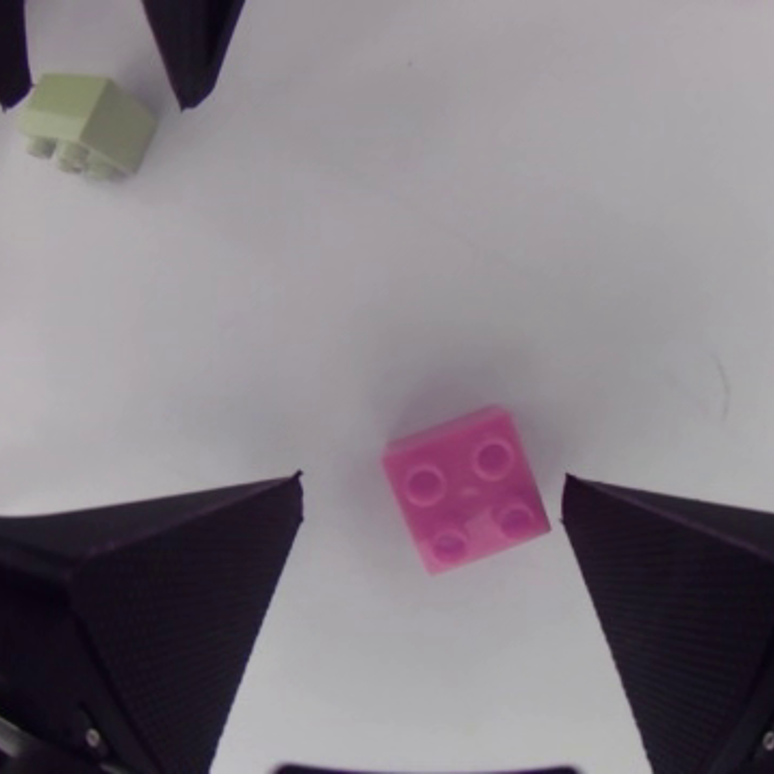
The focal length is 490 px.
the pink duplo brick at (467, 493) width (real) - 31 millimeters
depth reading for the pink duplo brick at (467, 493) - 108 millimeters
